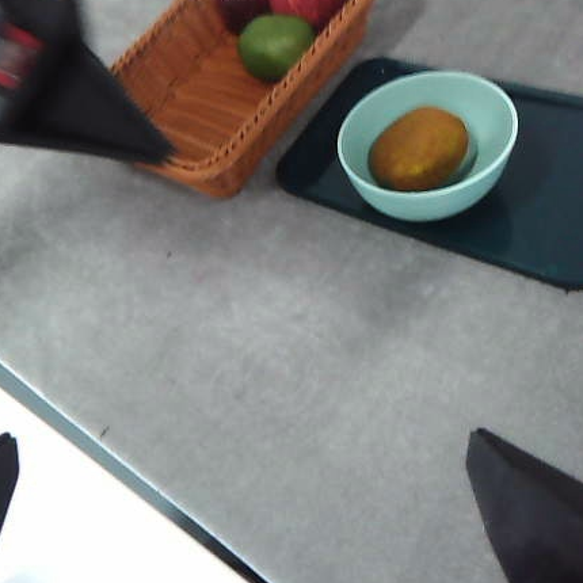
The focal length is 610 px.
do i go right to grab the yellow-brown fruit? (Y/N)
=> Y
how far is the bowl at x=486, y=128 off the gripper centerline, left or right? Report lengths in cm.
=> Right: 17.7 cm
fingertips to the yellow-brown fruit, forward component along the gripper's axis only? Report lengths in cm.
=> About 34.4 cm
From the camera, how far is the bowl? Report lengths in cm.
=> About 44.7 cm
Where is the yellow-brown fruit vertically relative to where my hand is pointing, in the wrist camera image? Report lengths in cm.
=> Up: 1.7 cm
